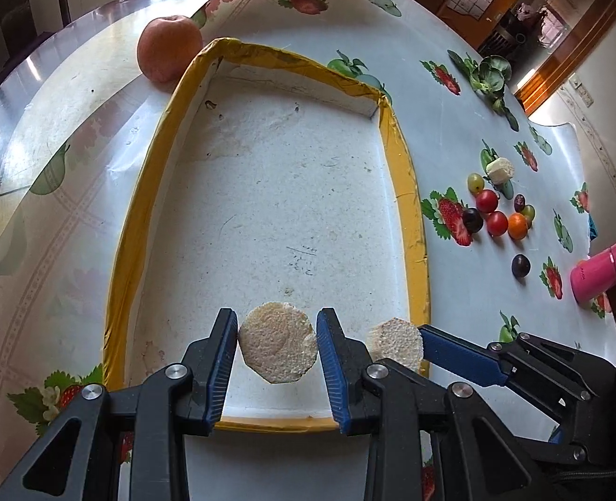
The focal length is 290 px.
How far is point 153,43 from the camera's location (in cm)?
18.2

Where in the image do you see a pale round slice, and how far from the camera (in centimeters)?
[279,342], 11.9 centimeters

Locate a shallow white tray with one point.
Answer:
(412, 197)

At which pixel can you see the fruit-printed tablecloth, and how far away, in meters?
(454,112), 0.357 meters

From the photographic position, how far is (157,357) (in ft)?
0.47

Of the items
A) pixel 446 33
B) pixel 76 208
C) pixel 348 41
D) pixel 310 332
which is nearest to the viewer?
pixel 310 332

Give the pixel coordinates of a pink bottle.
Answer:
(600, 272)

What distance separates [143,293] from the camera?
0.15 m

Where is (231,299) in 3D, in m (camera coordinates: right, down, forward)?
(-0.047, 0.031, 0.174)

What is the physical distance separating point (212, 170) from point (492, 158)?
1.343 ft

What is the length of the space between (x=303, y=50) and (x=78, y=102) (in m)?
0.28

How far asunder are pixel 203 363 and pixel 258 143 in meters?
0.19

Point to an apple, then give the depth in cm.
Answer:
(169,47), 19.0 cm

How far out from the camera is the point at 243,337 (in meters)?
0.12

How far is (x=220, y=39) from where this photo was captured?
20.2 cm

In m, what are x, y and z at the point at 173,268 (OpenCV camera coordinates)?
(-0.084, 0.011, 0.167)

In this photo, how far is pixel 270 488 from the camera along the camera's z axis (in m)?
0.14

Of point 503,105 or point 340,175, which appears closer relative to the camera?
point 340,175

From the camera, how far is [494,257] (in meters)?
0.29

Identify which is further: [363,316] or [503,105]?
[503,105]

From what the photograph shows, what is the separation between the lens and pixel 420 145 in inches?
12.41

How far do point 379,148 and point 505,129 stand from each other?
0.38 meters
